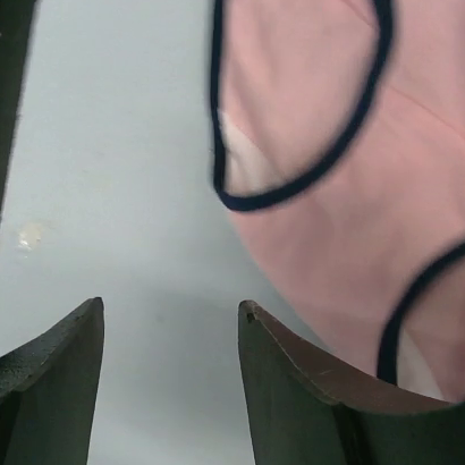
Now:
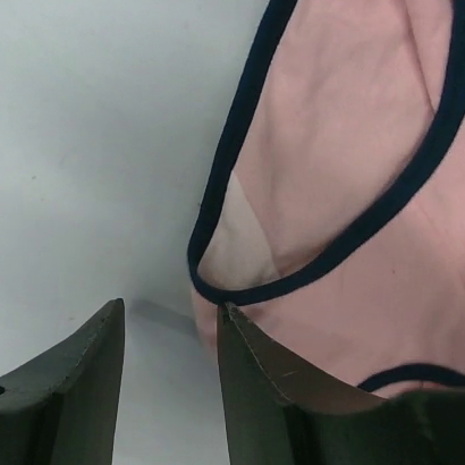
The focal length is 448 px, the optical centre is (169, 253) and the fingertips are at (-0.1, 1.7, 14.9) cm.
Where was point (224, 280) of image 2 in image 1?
[244, 190]
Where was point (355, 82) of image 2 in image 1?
[296, 22]
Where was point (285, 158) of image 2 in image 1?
[260, 94]
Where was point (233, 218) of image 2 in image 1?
[234, 146]
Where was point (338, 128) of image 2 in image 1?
[295, 59]
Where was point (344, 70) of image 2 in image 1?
[283, 18]
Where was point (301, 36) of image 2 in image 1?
[239, 7]
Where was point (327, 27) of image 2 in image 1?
out of view
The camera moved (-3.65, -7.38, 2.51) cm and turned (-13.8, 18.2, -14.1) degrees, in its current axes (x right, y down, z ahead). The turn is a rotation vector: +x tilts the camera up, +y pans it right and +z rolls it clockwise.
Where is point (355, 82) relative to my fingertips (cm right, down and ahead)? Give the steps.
Same point in image 1: (296, 22)
Lens distortion: small
Without the rotation = (296, 22) rotated by (13.8, -18.2, 14.1) degrees = (230, -89)
Shift in y = -89 - 82 = -171 px
Pixels from centre = -89 - 253 = -342 px
Depth = (focal length * move down - pixels from centre * move ahead) / shift = (448 * (-7.38) - (-342) * 2.51) / (-171) = (-3306.24 - (-858.42)) / (-171) = -2447.82 / (-171) = 14.3 cm
Right of the camera = (x - centre x) * depth / focal length = (355 - 169) * 14.3 / 448 = 5.9 cm
Down from the camera = (y - centre y) * depth / focal length = (82 - 253) * 14.3 / 448 = -5.5 cm
Offset = (right, down, depth) - fingertips = (5.9, -5.5, 14.3) - (-0.1, 1.7, 14.9) = (6.0, -7.2, -0.6) cm
If I closed now, would that point be between the fingertips? no
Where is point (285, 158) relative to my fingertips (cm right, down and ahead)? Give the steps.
Same point in image 1: (260, 94)
Lens distortion: small
Without the rotation = (260, 94) rotated by (13.8, -18.2, 14.1) degrees = (173, -21)
Shift in y = -21 - 158 = -179 px
Pixels from centre = -21 - 253 = -274 px
Depth = (focal length * move down - pixels from centre * move ahead) / shift = (448 * (-7.38) - (-274) * 2.51) / (-179) = (-3306.24 - (-687.74)) / (-179) = -2618.5 / (-179) = 14.6 cm
Right of the camera = (x - centre x) * depth / focal length = (285 - 169) * 14.6 / 448 = 3.8 cm
Down from the camera = (y - centre y) * depth / focal length = (158 - 253) * 14.6 / 448 = -3.1 cm
Offset = (right, down, depth) - fingertips = (3.8, -3.1, 14.6) - (-0.1, 1.7, 14.9) = (3.9, -4.8, -0.3) cm
If I closed now, would that point be between the fingertips? no
